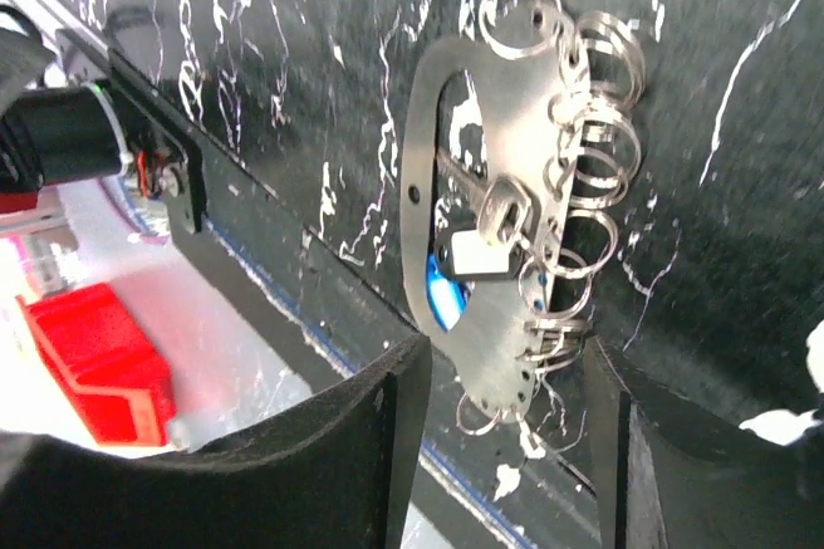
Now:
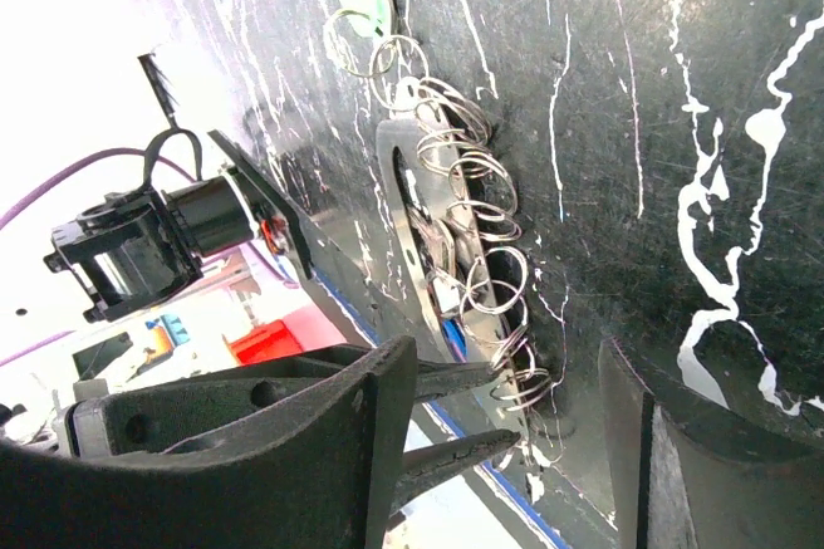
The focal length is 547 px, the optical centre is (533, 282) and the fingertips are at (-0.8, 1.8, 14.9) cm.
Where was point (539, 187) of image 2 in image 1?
[681, 144]
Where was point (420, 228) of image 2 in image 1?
[452, 179]
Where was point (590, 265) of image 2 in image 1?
[723, 234]
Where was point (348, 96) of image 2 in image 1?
[385, 10]
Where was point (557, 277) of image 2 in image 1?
[663, 244]
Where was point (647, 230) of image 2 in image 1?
out of view
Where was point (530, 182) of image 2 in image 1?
[668, 137]
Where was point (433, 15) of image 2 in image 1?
out of view
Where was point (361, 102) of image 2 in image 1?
[407, 20]
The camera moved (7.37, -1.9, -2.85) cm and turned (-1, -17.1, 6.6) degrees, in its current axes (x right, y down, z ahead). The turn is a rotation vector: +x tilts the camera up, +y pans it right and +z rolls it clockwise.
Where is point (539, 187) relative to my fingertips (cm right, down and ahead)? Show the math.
In image 1: (681, 144)
Lens distortion: small
With the camera's turn undone = (681, 144) rotated by (1, 17.1, -6.6) degrees = (858, 85)
Disparity in x = 858 - 539 = 319 px
Pixels from centre = 858 - 533 = 325 px
Depth = (focal length * move right - pixels from centre * move ahead) / disparity = (547 * 7.37 - 325 * (-2.85)) / 319 = (4031.39 - (-926.25)) / 319 = 4957.64 / 319 = 15.5 cm
Right of the camera = (x - centre x) * depth / focal length = (539 - 533) * 15.5 / 547 = 0.2 cm
Down from the camera = (y - centre y) * depth / focal length = (187 - 282) * 15.5 / 547 = -2.7 cm
Offset = (right, down, depth) - fingertips = (0.2, -2.7, 15.5) - (-0.8, 1.8, 14.9) = (1.0, -4.5, 0.6) cm
Between the fingers? no
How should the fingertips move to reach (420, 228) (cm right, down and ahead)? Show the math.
In image 1: (452, 179)
Lens distortion: small
With the camera's turn undone = (452, 179) rotated by (1, 17.1, -6.6) degrees = (604, 170)
Disparity in x = 604 - 420 = 184 px
Pixels from centre = 604 - 533 = 71 px
Depth = (focal length * move right - pixels from centre * move ahead) / disparity = (547 * 7.37 - 71 * (-2.85)) / 184 = (4031.39 - (-202.35)) / 184 = 4233.74 / 184 = 23.0 cm
Right of the camera = (x - centre x) * depth / focal length = (420 - 533) * 23.0 / 547 = -4.8 cm
Down from the camera = (y - centre y) * depth / focal length = (228 - 282) * 23.0 / 547 = -2.3 cm
Offset = (right, down, depth) - fingertips = (-4.8, -2.3, 23.0) - (-0.8, 1.8, 14.9) = (-4.0, -4.1, 8.1) cm
Between the fingers? no
